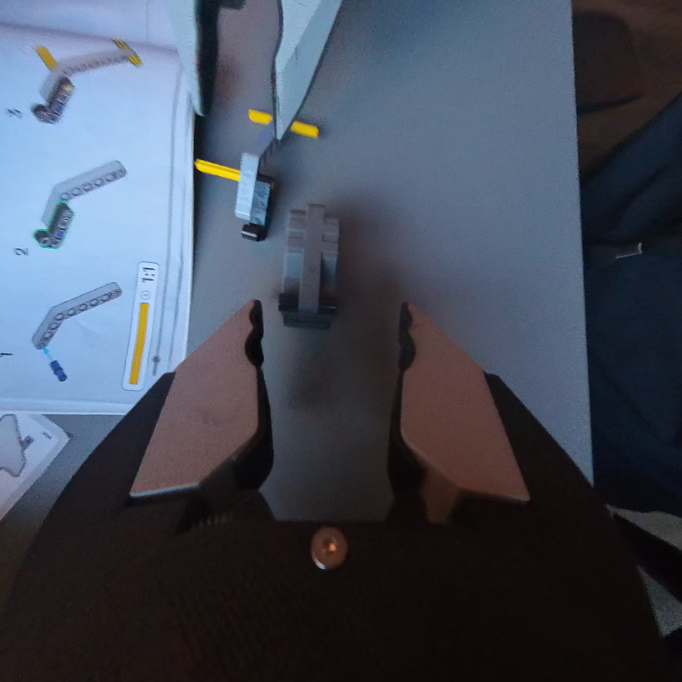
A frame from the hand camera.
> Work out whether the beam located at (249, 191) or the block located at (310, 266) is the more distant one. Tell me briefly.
The beam.
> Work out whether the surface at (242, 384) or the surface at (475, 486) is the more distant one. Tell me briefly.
The surface at (242, 384).
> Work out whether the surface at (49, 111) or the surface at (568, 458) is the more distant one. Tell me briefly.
The surface at (49, 111).
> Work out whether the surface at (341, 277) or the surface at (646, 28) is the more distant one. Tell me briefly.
The surface at (646, 28).
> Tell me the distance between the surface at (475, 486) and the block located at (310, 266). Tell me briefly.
Around 3.7 in, point to point.
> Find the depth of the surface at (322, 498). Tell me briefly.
The camera is 6.1 in from the surface at (322, 498).
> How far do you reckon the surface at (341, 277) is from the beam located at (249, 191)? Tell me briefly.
I get 2.5 in.
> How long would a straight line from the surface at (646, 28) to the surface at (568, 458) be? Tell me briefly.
Roughly 79.8 in.
